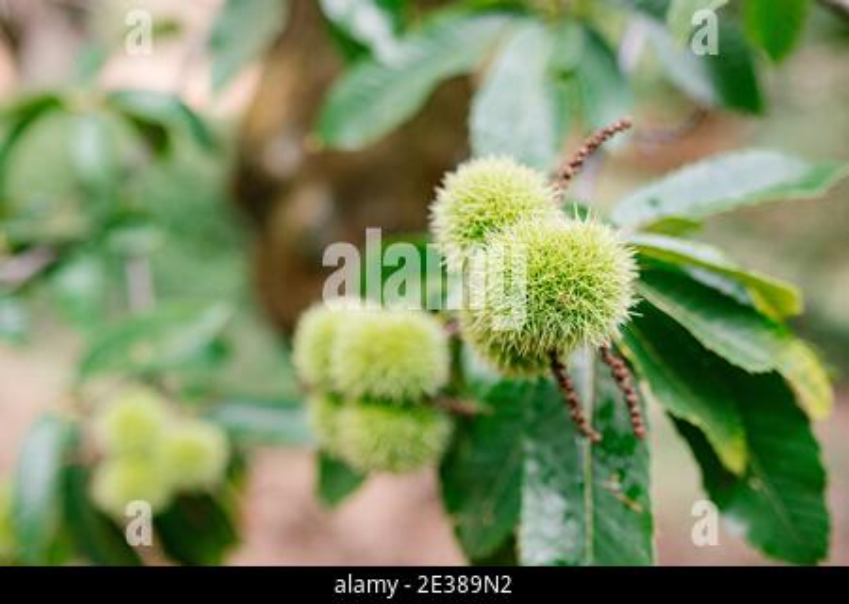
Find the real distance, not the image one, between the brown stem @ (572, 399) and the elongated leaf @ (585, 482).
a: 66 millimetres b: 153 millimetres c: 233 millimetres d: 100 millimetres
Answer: a: 66 millimetres
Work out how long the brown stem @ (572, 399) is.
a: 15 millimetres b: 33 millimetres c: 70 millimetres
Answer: b: 33 millimetres
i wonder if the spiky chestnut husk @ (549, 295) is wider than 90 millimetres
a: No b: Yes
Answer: a: No
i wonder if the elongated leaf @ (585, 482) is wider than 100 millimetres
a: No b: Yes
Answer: a: No
